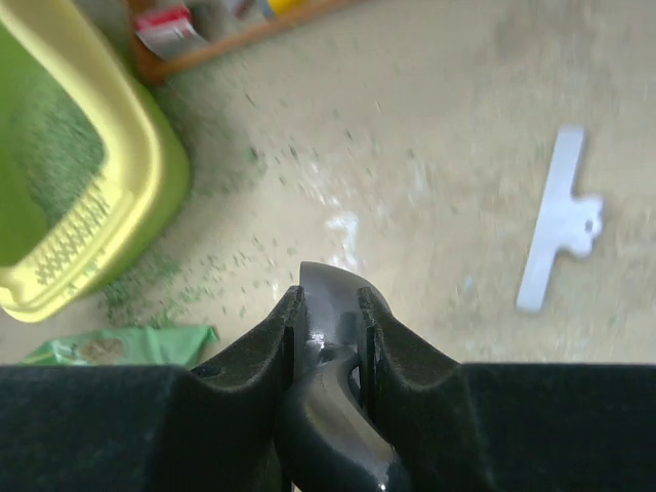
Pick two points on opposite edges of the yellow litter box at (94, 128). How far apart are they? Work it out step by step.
Real size ≈ 25.5 cm
Edge pixels: (94, 29), (94, 288)
Apparent size = 288 - 29 = 259 px
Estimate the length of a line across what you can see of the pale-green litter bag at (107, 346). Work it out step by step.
Real size ≈ 16.8 cm
Edge pixels: (40, 346), (203, 346)
Apparent size = 203 - 40 = 163 px
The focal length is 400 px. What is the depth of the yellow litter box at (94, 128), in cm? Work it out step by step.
Distance from the camera = focal length · real size / apparent size = 400 · 25.5 / 259 = 39.4 cm
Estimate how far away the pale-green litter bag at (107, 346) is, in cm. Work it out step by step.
Distance from the camera = focal length · real size / apparent size = 400 · 16.8 / 163 = 41.2 cm
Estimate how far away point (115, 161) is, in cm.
35.3
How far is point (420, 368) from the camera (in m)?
0.077
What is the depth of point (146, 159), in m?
0.361
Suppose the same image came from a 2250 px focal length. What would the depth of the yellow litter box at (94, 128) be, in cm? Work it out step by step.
Distance from the camera = focal length · real size / apparent size = 2250 · 25.5 / 259 = 221.5 cm
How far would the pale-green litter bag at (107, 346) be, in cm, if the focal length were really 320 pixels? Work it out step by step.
Distance from the camera = focal length · real size / apparent size = 320 · 16.8 / 163 = 33.0 cm
